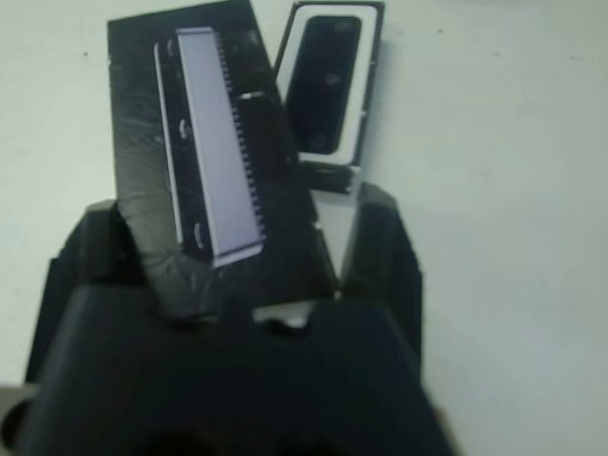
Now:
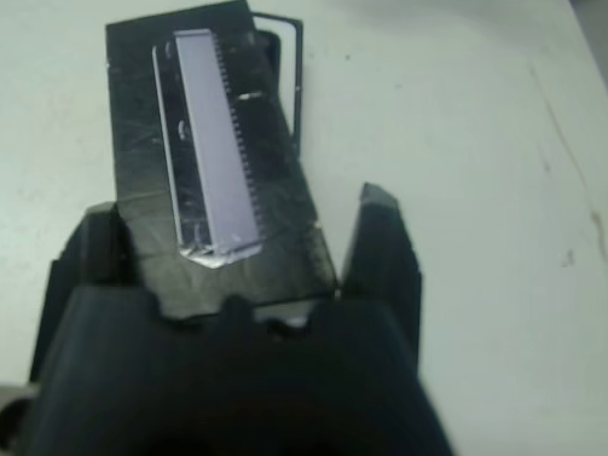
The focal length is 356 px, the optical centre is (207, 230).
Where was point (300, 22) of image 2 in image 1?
[381, 3]
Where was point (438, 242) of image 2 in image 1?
[518, 205]
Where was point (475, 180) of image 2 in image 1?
[575, 145]
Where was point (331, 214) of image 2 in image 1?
[399, 177]
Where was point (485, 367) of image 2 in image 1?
[555, 327]
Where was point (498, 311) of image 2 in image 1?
[582, 276]
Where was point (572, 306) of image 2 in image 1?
out of view
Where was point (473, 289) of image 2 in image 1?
[553, 252]
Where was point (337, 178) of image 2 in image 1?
[411, 144]
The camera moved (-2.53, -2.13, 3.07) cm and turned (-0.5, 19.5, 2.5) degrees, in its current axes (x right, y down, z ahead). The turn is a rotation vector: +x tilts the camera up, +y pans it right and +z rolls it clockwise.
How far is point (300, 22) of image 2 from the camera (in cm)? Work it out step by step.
In image 1: (381, 3)
Lens distortion: small
Corrected for the turn = (381, 3) rotated by (0.5, -19.5, -2.5) degrees = (240, 16)
Disparity in x = 240 - 300 = -60 px
Pixels from centre = 240 - 207 = 33 px
Depth = (focal length * move right - pixels from centre * move ahead) / disparity = (356 * (-2.53) - 33 * 3.07) / (-60) = (-900.68 - 101.31) / (-60) = -1001.99 / (-60) = 16.7 cm
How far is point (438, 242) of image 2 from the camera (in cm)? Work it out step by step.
In image 1: (518, 205)
Lens distortion: small
Corrected for the turn = (518, 205) rotated by (0.5, -19.5, -2.5) degrees = (347, 198)
Disparity in x = 347 - 438 = -91 px
Pixels from centre = 347 - 207 = 140 px
Depth = (focal length * move right - pixels from centre * move ahead) / disparity = (356 * (-2.53) - 140 * 3.07) / (-91) = (-900.68 - 429.8) / (-91) = -1330.48 / (-91) = 14.6 cm
